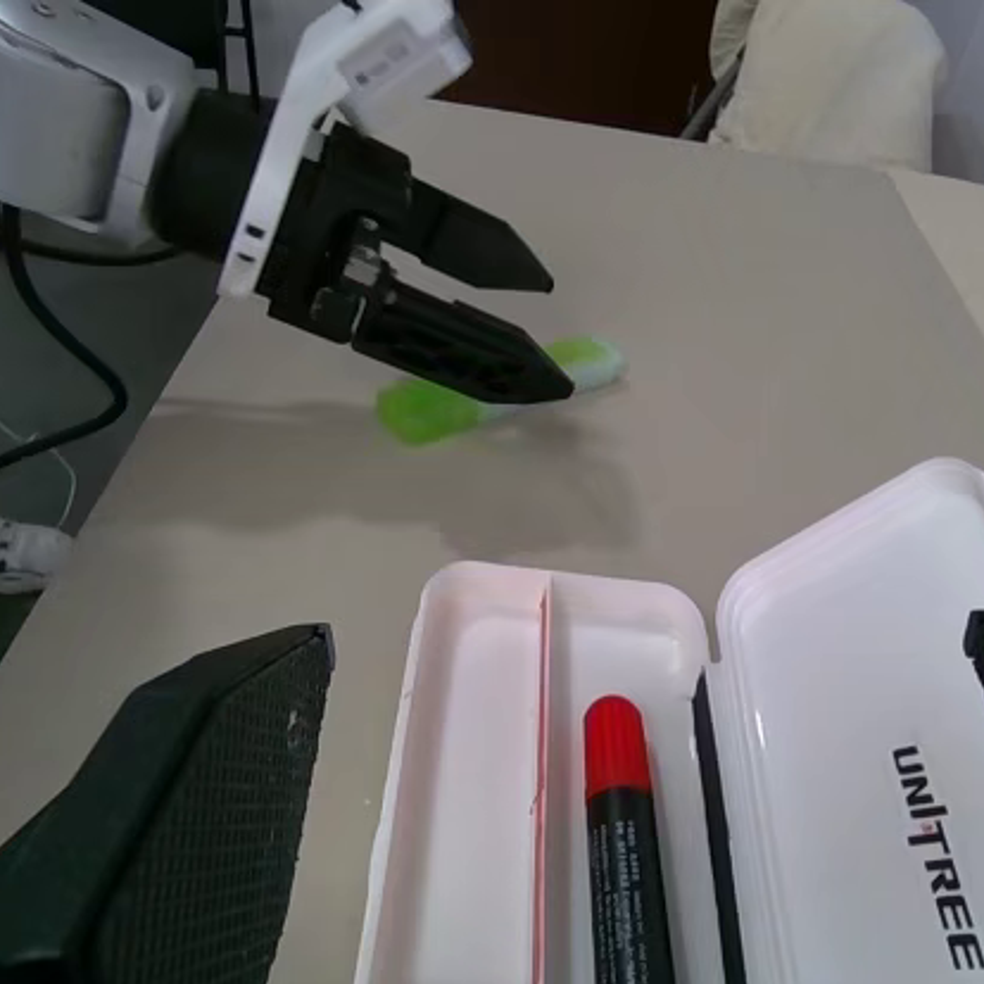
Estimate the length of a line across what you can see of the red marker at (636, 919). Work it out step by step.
Actual size ≈ 1.7 cm
Endpoints: (592, 924), (666, 916)
Apparent size = √((666 - 592)² + (924 - 916)²) = 74 px
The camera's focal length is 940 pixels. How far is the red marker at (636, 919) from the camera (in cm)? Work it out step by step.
Depth = focal length · actual size / apparent size = 940 · 1.7 / 74 = 21.6 cm
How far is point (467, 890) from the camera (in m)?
0.238
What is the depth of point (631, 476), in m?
0.380
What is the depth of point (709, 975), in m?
0.224
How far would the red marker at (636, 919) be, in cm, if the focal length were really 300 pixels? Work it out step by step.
Depth = focal length · actual size / apparent size = 300 · 1.7 / 74 = 6.9 cm
